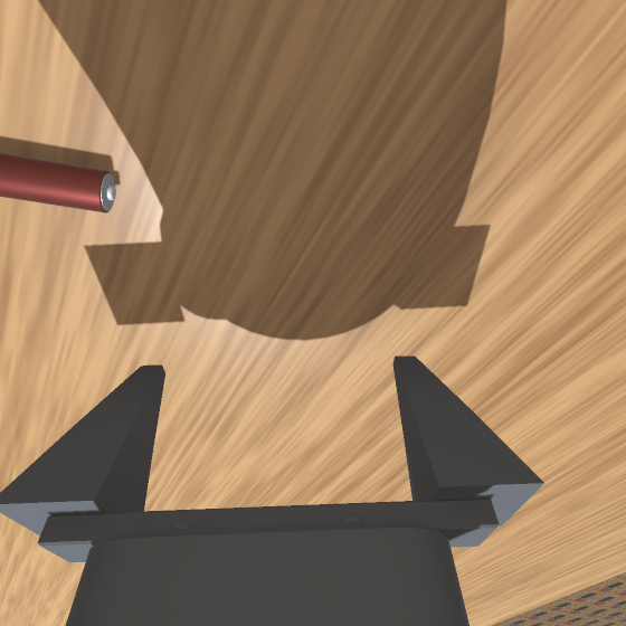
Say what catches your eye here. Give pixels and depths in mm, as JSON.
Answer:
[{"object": "battery", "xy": [56, 183], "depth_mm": 96}]

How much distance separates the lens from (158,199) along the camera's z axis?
0.110 metres

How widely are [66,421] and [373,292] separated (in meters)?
0.138

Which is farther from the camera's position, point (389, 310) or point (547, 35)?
point (389, 310)

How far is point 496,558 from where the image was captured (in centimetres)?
28.2

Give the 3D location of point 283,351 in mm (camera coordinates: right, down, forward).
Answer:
(-11, 14, 147)

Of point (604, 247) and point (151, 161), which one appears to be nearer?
point (151, 161)

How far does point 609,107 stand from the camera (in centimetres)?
10.1

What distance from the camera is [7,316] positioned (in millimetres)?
131

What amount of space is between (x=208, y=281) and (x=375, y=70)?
0.245 feet

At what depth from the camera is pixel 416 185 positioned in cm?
11.1

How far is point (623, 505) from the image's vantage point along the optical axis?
0.789 ft

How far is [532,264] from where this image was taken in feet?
0.423

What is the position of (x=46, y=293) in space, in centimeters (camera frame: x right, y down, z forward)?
(-8.5, -0.6, 12.6)

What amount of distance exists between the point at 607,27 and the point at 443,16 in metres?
0.038

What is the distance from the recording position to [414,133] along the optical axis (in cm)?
10.2

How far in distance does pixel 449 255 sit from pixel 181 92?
8.7cm

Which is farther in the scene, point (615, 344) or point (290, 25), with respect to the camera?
point (615, 344)
